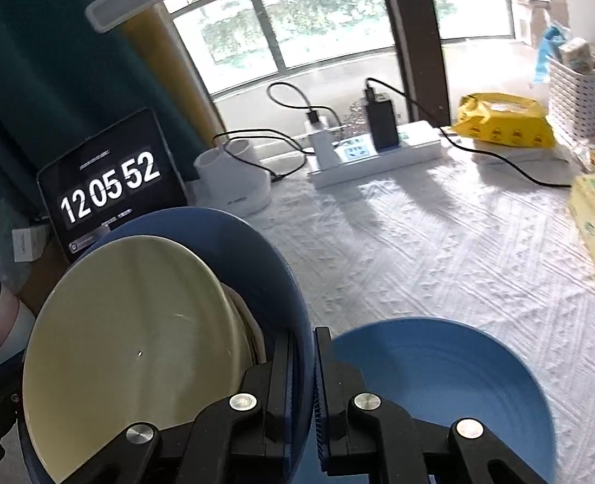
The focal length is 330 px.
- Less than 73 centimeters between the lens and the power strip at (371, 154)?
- Yes.
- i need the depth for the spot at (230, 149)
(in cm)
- About 47.2 centimeters from the camera.
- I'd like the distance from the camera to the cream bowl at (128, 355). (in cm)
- 14.5 centimeters or so.
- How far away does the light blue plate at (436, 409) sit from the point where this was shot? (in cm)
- It's roughly 20.0 centimeters from the lens.
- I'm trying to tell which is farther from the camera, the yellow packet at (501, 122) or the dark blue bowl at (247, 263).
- It's the yellow packet.
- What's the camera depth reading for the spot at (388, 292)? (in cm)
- 29.7 centimeters, roughly.
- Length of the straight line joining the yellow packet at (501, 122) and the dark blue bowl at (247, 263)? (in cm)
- Roughly 37.3 centimeters in a straight line.
